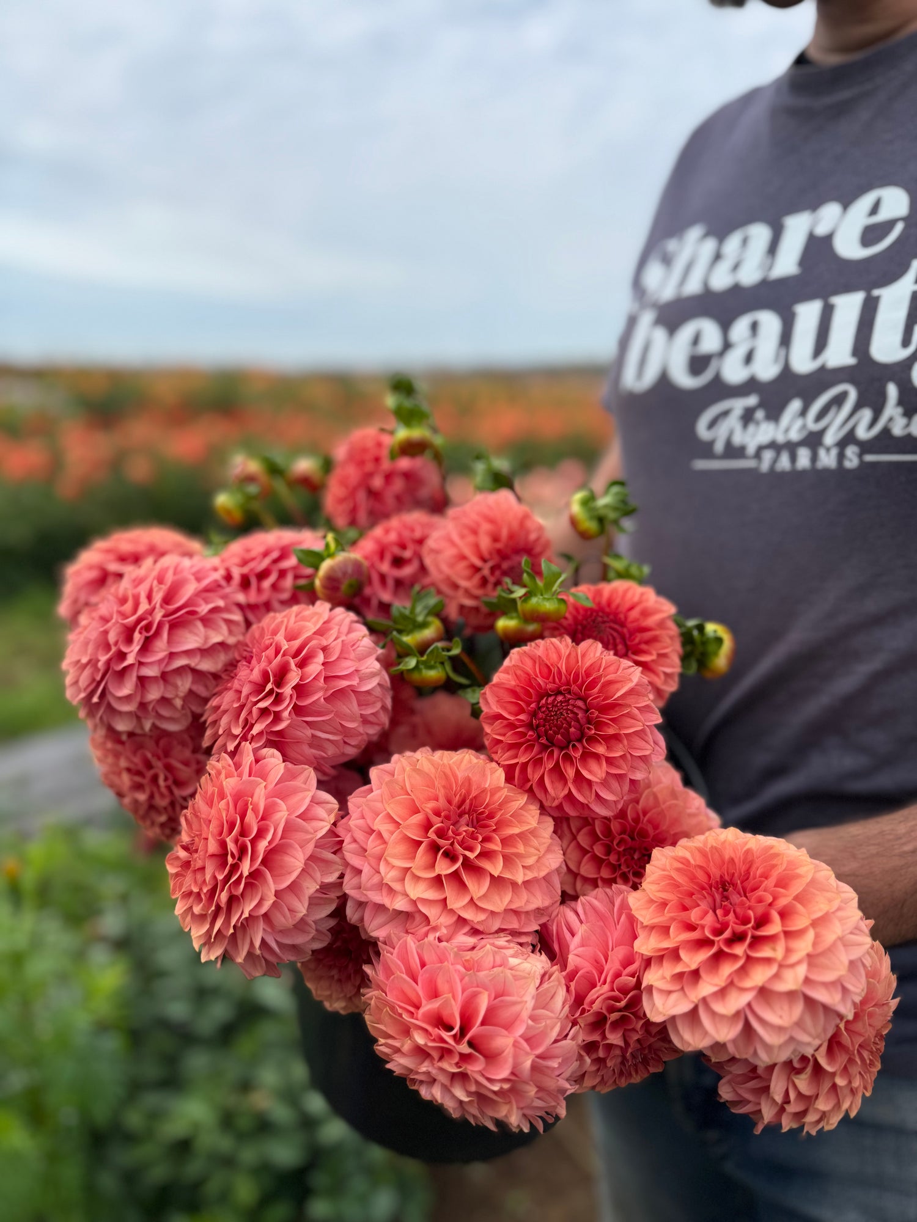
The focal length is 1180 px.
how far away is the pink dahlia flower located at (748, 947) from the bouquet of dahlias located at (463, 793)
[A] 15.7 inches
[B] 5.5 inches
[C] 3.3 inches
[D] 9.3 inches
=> B
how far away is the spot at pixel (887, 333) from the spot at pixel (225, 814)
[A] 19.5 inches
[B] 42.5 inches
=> A
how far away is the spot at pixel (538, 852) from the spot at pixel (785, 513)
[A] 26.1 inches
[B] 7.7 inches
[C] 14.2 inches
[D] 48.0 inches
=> C
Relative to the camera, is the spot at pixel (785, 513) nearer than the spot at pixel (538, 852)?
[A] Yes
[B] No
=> B
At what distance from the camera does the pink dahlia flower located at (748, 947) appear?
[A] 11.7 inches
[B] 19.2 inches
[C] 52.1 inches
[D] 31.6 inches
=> B
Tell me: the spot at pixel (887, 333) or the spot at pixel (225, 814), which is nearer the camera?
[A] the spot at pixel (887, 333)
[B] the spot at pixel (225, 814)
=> B
